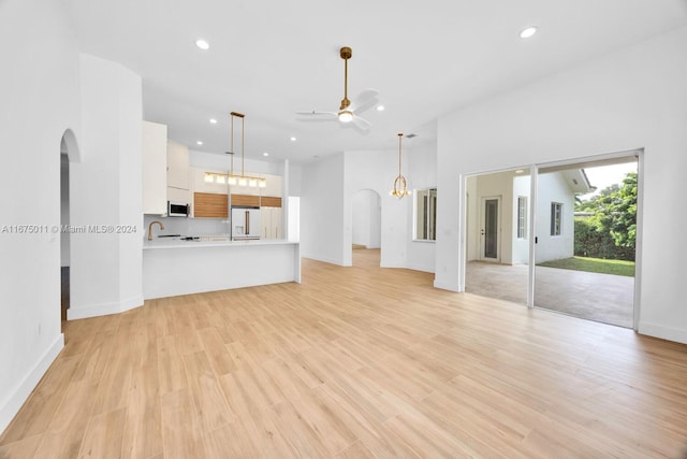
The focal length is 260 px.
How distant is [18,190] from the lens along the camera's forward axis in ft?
6.06

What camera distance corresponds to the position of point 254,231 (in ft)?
26.1

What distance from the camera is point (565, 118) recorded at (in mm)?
3594

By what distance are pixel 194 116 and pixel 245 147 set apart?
7.51ft

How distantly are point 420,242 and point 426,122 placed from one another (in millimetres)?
3330

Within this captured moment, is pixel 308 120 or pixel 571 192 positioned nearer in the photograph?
pixel 308 120

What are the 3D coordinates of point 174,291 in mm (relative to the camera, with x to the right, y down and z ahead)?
(-2916, 1074, 4441)

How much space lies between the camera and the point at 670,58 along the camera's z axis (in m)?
2.87

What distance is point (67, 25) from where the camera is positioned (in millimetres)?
2711

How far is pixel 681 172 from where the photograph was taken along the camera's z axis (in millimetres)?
2844

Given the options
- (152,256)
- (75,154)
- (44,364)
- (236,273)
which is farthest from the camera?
(236,273)

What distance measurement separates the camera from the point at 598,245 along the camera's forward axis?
4445 mm

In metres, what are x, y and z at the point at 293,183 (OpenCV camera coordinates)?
(-1.90, -1.76, 9.80)

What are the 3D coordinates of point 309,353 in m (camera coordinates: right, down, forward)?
(-0.34, 1.23, 2.56)

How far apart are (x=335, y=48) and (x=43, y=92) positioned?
2.83 m

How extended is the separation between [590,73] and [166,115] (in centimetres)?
697

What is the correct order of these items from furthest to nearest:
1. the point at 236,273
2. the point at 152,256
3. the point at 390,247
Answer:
1. the point at 390,247
2. the point at 236,273
3. the point at 152,256

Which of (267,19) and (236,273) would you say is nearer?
(267,19)

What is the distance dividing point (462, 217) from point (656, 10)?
3.17 meters

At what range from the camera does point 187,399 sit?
186 centimetres

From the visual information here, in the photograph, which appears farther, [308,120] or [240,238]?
[240,238]

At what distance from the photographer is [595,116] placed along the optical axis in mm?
3357

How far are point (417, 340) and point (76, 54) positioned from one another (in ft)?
17.2
